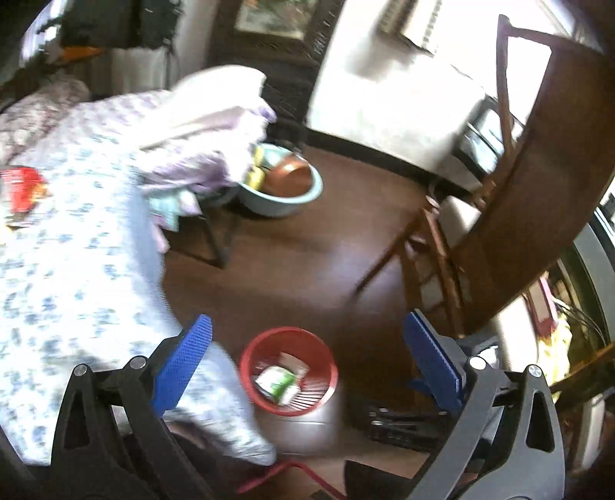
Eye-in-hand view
Tell me the distance from the viewpoint to the spot at pixel (337,156). Roughly is fine. Say it as you would aloud. Answer: One hundred forty-nine centimetres
the depth at the spot at pixel (446,178)? Roughly is fine. Say it as you would aloud. Answer: One hundred fifty-five centimetres
Which is closer to where the photo was taken from, the spot at pixel (392,126) or the spot at pixel (274,269)? Answer: The spot at pixel (274,269)
